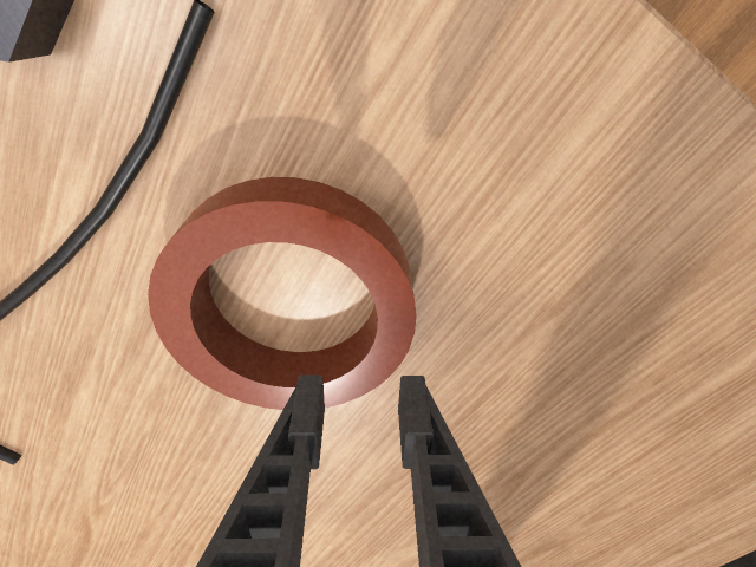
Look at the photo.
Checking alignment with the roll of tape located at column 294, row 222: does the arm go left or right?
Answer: left
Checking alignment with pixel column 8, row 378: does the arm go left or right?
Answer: left
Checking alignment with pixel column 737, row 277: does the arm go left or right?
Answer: right
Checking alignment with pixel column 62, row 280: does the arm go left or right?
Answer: left
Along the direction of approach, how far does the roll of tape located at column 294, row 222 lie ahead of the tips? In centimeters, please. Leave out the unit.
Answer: 4.7
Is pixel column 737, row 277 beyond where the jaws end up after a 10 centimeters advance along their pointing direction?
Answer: Nope.
